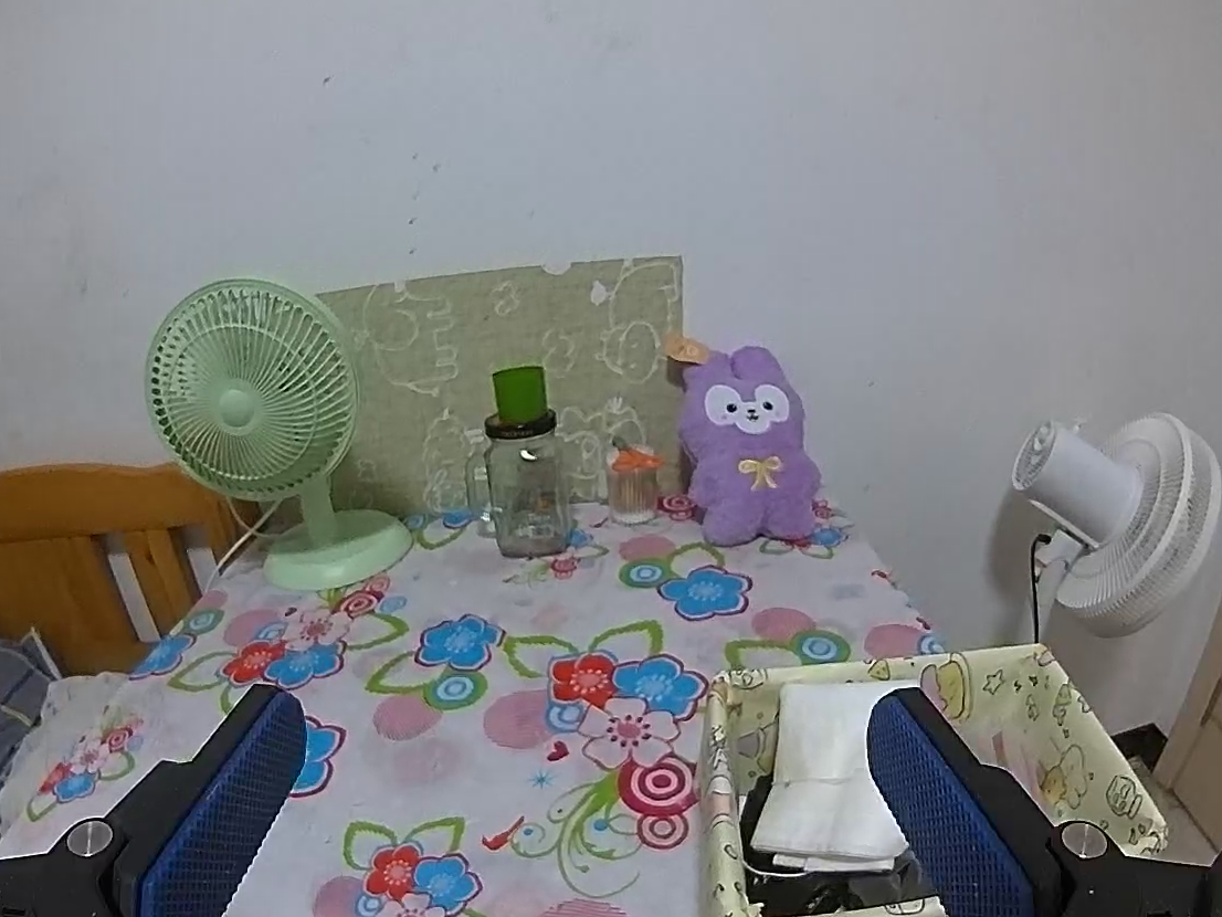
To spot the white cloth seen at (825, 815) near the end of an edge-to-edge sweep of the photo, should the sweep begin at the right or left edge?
Left
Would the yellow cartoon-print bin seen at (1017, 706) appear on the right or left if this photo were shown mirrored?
Left
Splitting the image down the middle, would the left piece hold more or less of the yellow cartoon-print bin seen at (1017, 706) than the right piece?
Less
